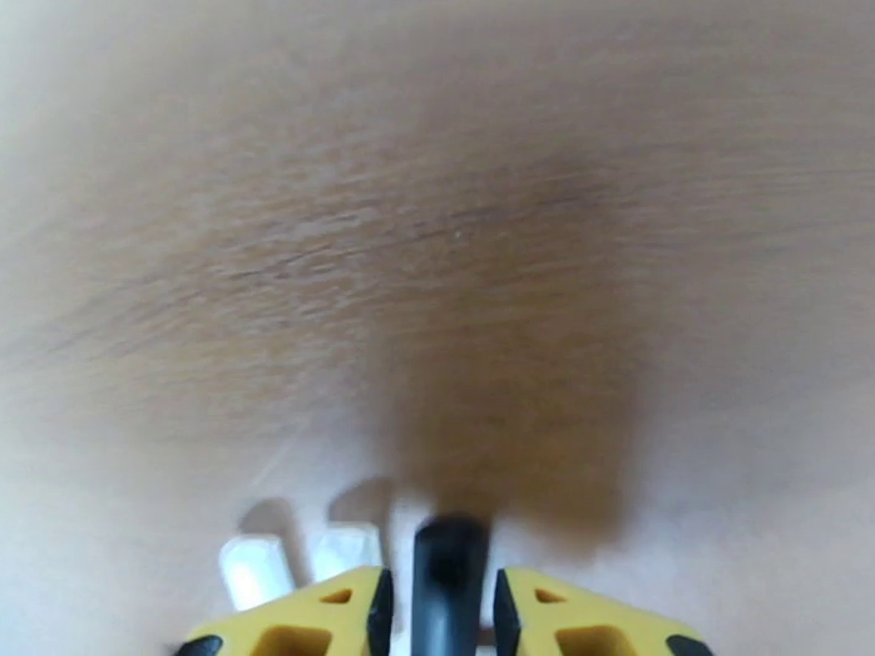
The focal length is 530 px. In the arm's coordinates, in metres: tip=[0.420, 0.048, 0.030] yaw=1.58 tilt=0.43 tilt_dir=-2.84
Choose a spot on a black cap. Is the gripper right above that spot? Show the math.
Black cap: pixel (451, 558)
Where the gripper would land: (473, 551)
Offset right in the image ~ -0.004 m
Offset up in the image ~ -0.002 m
Image right, in the arm's axes = (cos(yaw), sin(yaw)) = (cos(1.58), sin(1.58)) = (-0.009, 1.000)
Image up, in the arm's axes = (-sin(yaw), cos(yaw)) = (-1.000, -0.009)
Move = offset right * image right + offset up * image up = -0.004 * (-0.009, 1.000) + (-0.002) * (-1.000, -0.009) = (0.002, -0.004) m
Goal = tip + move = (0.420, 0.048) + (0.002, -0.004) = (0.422, 0.044) m
Length of the move = sqrt(0.002**2 + (-0.004)**2) = 0.004 m
Lined up (within 0.02 m)? 0.004 < 0.02, so yes
